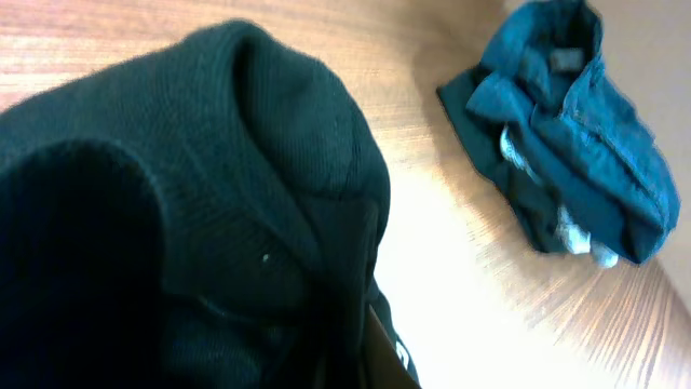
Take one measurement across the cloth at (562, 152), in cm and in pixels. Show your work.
Real span ≈ 26.9 cm
Opposite edges: (504, 25), (605, 246)
Span in the image = √((605 − 504)² + (246 − 25)²) = 243 px
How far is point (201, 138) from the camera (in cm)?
9.0
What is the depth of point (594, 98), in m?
0.383
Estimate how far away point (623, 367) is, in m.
0.426
